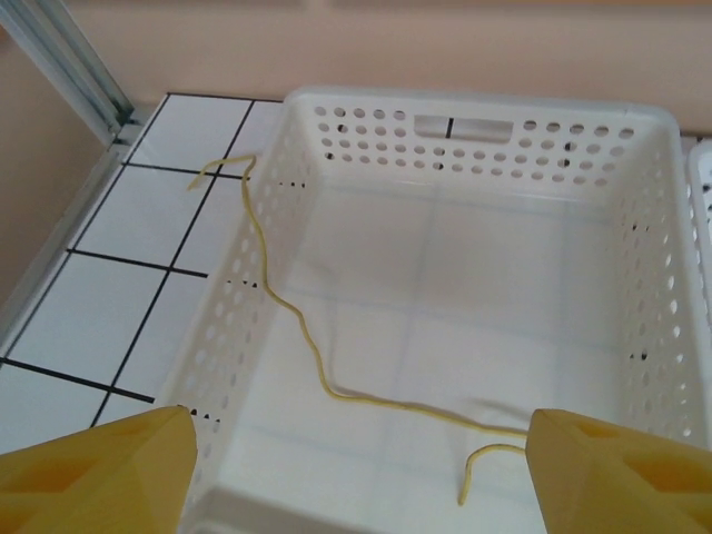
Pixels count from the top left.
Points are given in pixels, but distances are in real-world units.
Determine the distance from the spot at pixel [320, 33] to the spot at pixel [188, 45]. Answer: 134 millimeters
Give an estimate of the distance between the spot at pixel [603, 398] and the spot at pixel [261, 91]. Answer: 391 millimeters
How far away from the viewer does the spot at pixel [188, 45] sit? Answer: 407 millimeters
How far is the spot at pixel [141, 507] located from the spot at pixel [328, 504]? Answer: 212 millimeters
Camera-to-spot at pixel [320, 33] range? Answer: 365 millimeters
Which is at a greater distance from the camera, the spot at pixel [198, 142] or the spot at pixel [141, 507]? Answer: the spot at pixel [198, 142]
